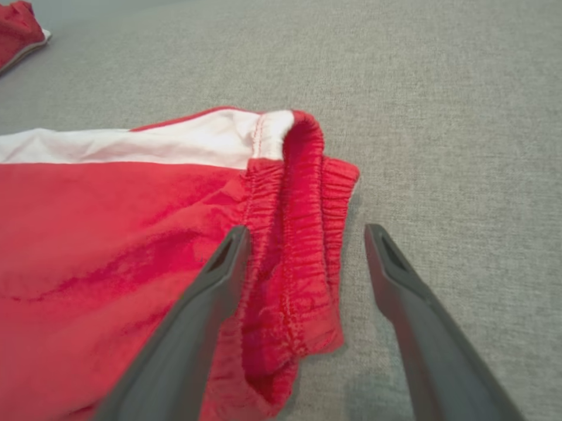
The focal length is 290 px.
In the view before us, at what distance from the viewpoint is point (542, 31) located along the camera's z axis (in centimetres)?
17.0

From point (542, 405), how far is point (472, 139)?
0.118m

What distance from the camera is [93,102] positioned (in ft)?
0.785

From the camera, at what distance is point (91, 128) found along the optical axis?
0.725 feet

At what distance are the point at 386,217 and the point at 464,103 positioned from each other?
0.085 meters

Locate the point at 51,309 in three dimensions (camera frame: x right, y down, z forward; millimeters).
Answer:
(-109, 47, 139)

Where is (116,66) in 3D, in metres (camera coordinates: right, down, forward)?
(-0.146, -0.128, 0.260)

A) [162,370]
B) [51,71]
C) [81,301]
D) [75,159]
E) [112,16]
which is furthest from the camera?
[112,16]

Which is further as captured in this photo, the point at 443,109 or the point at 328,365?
the point at 443,109

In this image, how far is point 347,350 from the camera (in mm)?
116

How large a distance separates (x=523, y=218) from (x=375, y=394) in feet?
0.323

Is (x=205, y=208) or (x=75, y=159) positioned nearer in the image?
(x=205, y=208)

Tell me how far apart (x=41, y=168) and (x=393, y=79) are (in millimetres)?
227

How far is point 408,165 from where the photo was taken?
0.144 meters

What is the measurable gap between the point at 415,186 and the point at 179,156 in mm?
121

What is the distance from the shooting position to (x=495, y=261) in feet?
0.378

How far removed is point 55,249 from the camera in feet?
0.497

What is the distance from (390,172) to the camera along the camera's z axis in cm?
14.4

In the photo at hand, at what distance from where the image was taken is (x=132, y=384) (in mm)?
57

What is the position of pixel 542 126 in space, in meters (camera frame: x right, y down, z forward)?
(0.135, -0.043, 0.137)

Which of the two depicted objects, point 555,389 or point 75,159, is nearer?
point 555,389

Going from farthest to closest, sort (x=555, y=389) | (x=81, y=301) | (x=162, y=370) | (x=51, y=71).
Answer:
1. (x=51, y=71)
2. (x=81, y=301)
3. (x=555, y=389)
4. (x=162, y=370)

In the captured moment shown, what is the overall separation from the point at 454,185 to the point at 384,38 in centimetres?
12.6
